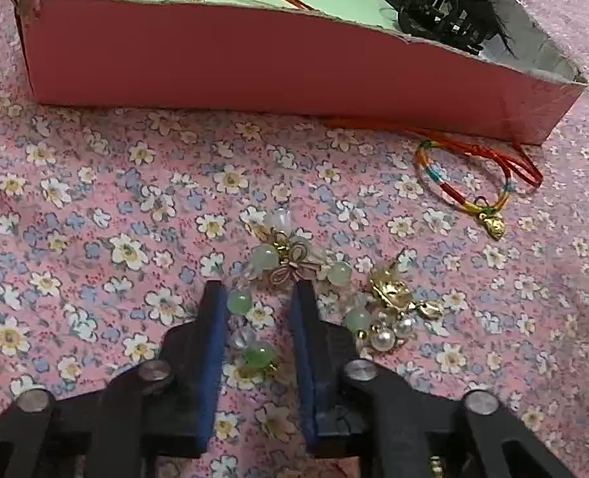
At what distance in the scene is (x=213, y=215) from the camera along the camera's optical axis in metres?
0.124

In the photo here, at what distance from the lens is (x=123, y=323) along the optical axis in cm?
10.1

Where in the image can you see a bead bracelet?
(263, 304)

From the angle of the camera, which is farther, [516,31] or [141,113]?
[516,31]

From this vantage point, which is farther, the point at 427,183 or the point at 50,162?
the point at 427,183

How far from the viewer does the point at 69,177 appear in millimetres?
113

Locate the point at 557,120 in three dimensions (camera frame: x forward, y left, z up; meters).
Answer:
(0.188, -0.156, 0.063)

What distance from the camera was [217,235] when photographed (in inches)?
4.80

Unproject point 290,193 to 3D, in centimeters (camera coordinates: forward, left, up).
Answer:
(13.6, 0.1, 1.6)

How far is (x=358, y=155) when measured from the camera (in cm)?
15.2

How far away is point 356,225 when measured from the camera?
13.7 cm

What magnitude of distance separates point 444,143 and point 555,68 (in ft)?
0.388

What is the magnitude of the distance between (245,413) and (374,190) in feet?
0.297

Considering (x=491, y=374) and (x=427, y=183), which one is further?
(x=427, y=183)

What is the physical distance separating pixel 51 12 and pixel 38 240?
0.229ft

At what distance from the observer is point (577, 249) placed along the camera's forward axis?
0.541 feet

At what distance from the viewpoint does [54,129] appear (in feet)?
0.387
